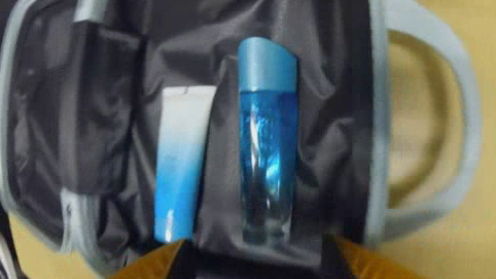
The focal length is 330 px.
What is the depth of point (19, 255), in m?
0.505
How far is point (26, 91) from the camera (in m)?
0.350
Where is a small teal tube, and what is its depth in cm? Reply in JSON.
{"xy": [186, 100], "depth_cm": 24.7}
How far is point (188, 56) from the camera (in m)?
0.253
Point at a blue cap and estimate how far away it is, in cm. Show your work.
Position in the image: (269, 64)
Edge pixels: (238, 64), (296, 64)
Span in the image = 296 - 238 = 58 px
Real span ≈ 3.7 cm
Distance from the camera = focal length · real span / span in the image = 330 · 3.7 / 58 = 21.1 cm
